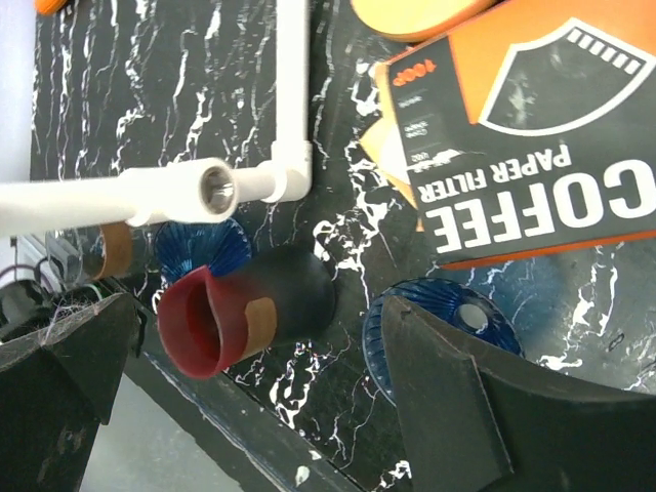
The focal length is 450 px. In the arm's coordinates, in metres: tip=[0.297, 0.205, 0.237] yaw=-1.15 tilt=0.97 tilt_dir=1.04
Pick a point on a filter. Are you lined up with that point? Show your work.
Filter: pixel (447, 299)
Spot straight below the gripper: (435, 249)
Offset right in the picture ≈ 0.005 m
Offset up in the picture ≈ -0.034 m
Picture right, in the arm's axes = (cos(yaw), sin(yaw)) = (cos(-1.15), sin(-1.15)) = (0.408, -0.913)
Picture up, in the arm's axes = (-sin(yaw), cos(yaw)) = (0.913, 0.408)
Move = offset right × picture right + offset up × picture up = 0.005 × (0.408, -0.913) + (-0.034) × (0.913, 0.408) = (-0.029, -0.018) m
New position = tip + move = (0.297, 0.205) + (-0.029, -0.018) = (0.268, 0.187) m
Distance to move = √((-0.029)² + (-0.018)²) = 0.034 m
Lined up (within 0.02 m)? 0.034 ≥ 0.02, so no
